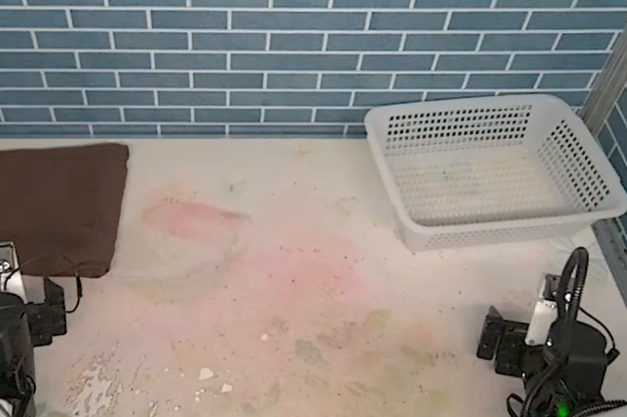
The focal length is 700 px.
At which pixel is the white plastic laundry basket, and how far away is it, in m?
(454, 172), 1.188 m
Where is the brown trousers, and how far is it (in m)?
(61, 208), 1.119 m
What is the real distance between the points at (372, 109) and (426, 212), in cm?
18.9
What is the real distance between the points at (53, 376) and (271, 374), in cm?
30.0
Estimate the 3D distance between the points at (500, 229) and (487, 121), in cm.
23.6
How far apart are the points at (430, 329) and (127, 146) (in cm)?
57.8
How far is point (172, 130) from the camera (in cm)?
126.6
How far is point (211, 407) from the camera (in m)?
0.923
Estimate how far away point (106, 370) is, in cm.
95.5
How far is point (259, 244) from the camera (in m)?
1.100
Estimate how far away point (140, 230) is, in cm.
111.1
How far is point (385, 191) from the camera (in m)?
1.035
